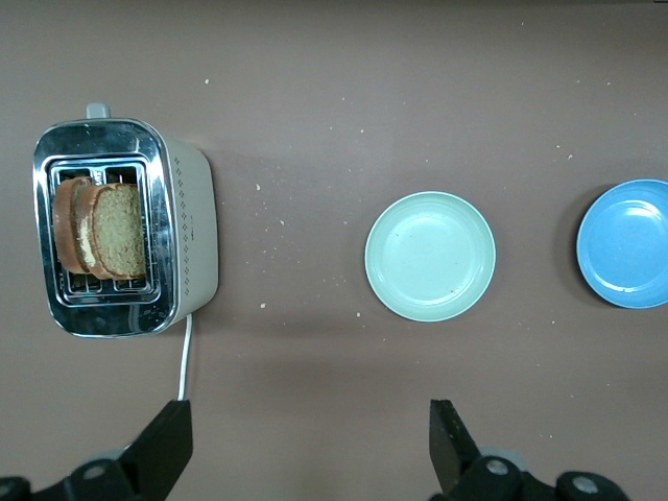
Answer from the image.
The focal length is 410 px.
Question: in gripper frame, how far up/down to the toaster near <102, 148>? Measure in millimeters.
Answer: The up/down move of the end effector in its own frame that lines it up with the toaster near <102, 148> is 154 millimeters up.

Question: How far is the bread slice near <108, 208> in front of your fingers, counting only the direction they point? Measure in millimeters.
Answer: Around 270 millimeters forward.

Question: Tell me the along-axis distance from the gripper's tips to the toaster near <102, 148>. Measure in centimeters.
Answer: About 29.2 centimeters.

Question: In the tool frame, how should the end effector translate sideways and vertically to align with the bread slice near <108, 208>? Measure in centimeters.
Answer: The gripper should go 23.4 centimeters to the left and 8.8 centimeters up.

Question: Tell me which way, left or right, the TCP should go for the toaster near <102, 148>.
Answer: Left.

